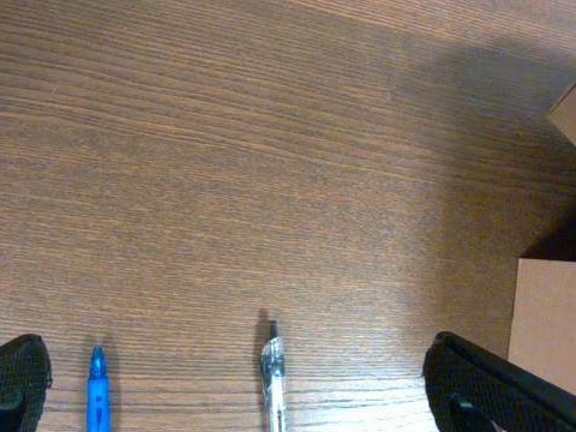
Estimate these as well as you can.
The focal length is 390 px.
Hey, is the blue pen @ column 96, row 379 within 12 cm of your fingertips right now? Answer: no
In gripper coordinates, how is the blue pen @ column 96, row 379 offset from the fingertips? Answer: left by 8.0 cm / down by 10.3 cm / forward by 8.2 cm
